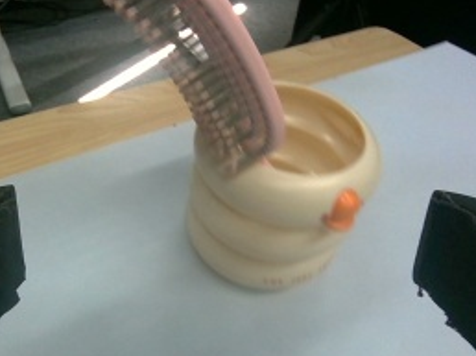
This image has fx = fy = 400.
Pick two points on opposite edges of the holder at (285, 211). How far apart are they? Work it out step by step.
Real size: about 12.5 cm
Edge pixels: (218, 271), (324, 94)
Size in pixels = sqrt((324 - 218)^2 + (271 - 94)^2) = 206 px
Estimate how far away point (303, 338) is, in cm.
23.8
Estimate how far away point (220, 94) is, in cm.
16.0
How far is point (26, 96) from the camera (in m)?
1.36
